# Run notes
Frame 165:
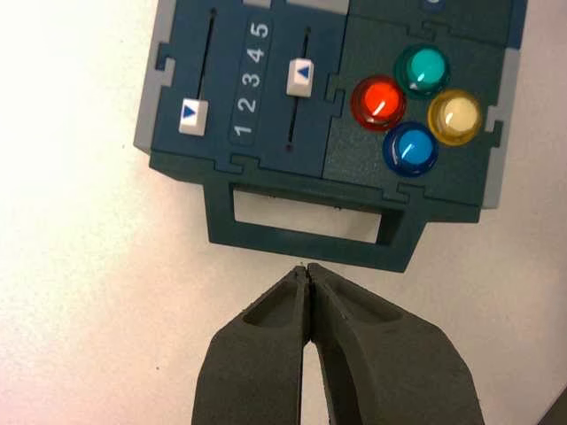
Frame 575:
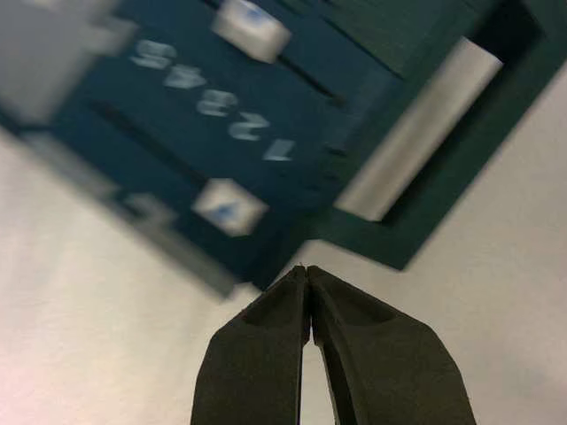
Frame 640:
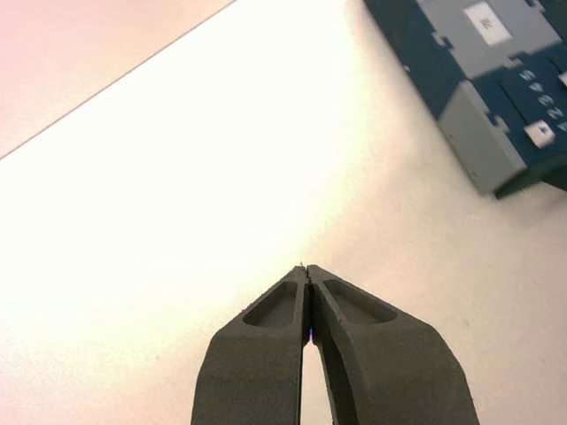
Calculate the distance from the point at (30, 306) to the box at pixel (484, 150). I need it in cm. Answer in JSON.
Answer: {"value_cm": 53}
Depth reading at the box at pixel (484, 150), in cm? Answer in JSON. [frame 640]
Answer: {"value_cm": 38}
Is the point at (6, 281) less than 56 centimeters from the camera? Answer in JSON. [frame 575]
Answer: {"value": true}
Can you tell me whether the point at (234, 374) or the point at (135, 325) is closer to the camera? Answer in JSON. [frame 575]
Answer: {"value": "point at (234, 374)"}
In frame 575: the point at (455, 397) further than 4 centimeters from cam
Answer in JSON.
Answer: {"value": true}
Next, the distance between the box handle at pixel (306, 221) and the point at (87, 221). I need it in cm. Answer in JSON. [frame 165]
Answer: {"value_cm": 17}
